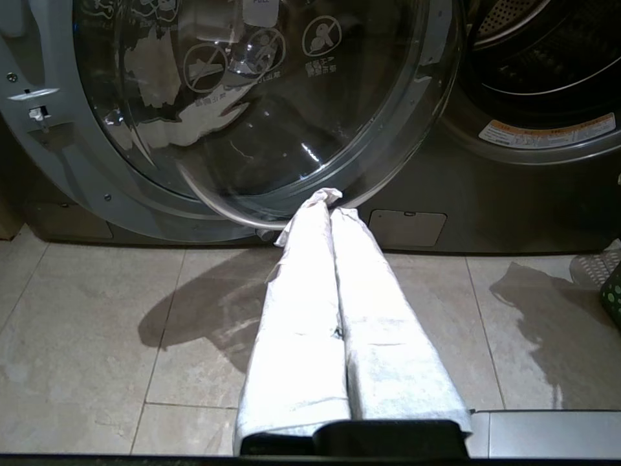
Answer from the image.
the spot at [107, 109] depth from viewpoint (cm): 40
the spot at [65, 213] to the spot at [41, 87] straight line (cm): 64
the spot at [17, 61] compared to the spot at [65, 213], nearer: spot at [17, 61]
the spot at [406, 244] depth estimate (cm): 99
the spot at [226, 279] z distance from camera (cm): 94
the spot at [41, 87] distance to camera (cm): 36
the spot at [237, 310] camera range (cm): 90
